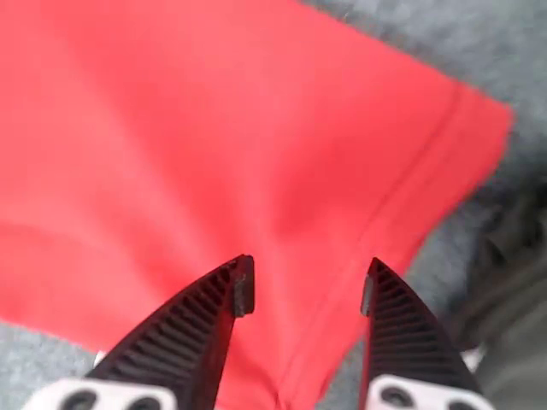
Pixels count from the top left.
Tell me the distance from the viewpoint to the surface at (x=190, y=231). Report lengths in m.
0.136 m.

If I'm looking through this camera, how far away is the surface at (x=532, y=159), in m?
The depth is 0.132 m.

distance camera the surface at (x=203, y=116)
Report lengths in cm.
The surface at (x=203, y=116) sits about 12.3 cm away.

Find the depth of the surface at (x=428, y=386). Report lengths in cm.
Maybe 7.5 cm.

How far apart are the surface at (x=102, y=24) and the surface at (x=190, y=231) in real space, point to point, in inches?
Looks like 2.7 in.

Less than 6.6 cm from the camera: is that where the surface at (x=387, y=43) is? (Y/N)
N.

